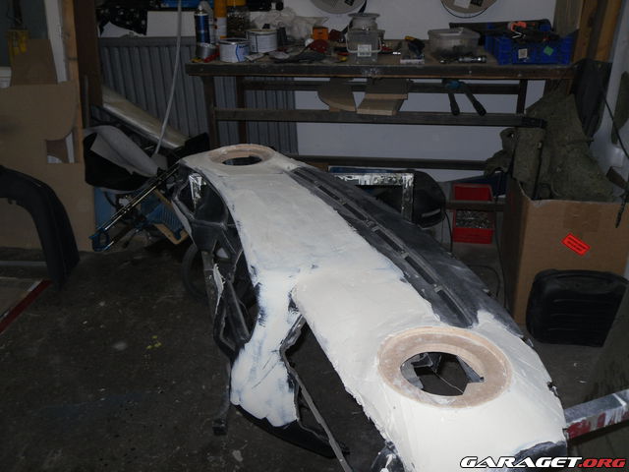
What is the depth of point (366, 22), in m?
2.74
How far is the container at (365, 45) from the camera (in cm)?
281.7
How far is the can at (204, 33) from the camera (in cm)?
296.4
